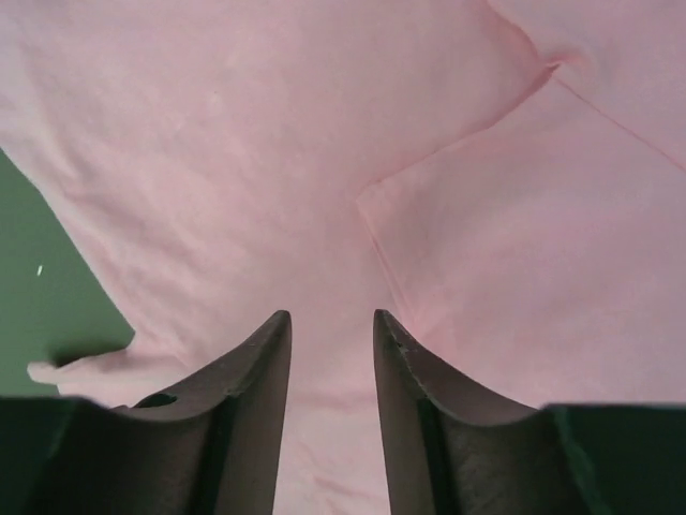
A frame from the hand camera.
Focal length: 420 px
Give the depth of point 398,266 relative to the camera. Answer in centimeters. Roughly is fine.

Approximately 22 cm

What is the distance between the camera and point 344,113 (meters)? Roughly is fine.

Approximately 0.20 m

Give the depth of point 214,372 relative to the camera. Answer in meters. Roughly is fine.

Approximately 0.09 m

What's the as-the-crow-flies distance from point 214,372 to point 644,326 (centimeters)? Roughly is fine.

Approximately 20 cm

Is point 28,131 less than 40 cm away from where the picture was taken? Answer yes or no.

Yes

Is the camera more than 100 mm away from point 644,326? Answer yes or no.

Yes

